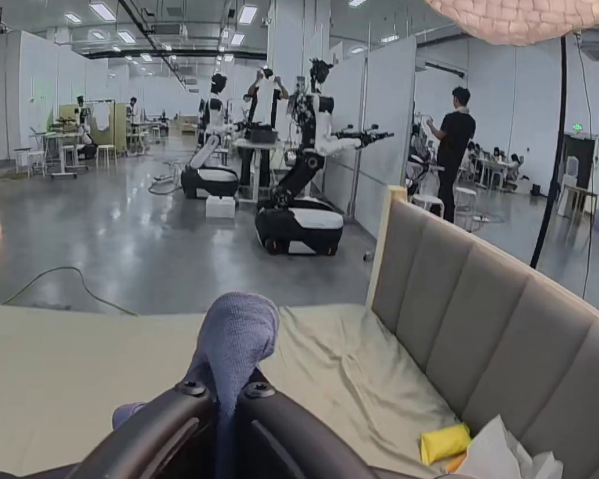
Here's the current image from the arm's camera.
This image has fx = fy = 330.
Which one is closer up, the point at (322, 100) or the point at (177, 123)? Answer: The point at (322, 100)
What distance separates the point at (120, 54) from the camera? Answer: 529 cm
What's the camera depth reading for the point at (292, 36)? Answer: 502 cm
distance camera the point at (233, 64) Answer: 590 cm
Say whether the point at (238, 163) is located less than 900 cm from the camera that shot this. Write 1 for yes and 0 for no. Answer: 1
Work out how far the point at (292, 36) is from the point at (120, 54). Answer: 355 cm
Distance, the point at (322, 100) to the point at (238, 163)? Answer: 212 cm
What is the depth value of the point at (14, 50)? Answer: 394 cm
